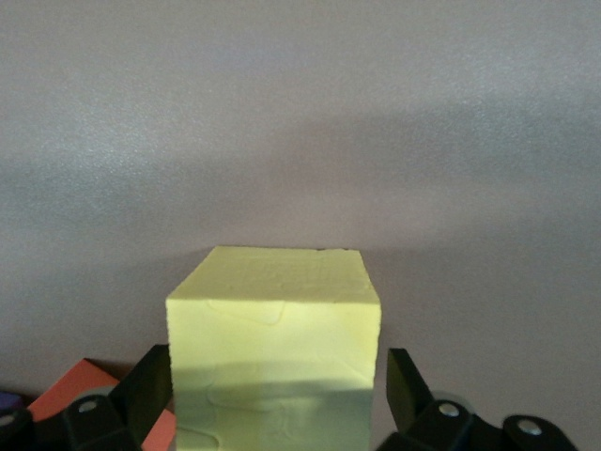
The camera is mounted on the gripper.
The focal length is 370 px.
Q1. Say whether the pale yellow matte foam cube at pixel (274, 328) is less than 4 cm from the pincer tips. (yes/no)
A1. No.

